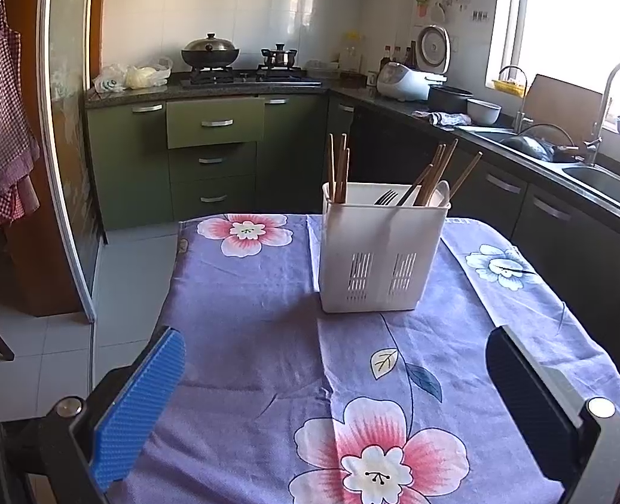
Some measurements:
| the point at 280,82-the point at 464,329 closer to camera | point at 464,329 |
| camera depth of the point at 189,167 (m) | 1.76 |
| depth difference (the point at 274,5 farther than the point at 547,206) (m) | 1.13 |
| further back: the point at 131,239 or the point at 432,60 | point at 131,239 |
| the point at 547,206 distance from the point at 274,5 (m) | 2.03 |
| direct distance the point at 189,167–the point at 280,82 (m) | 0.65 |
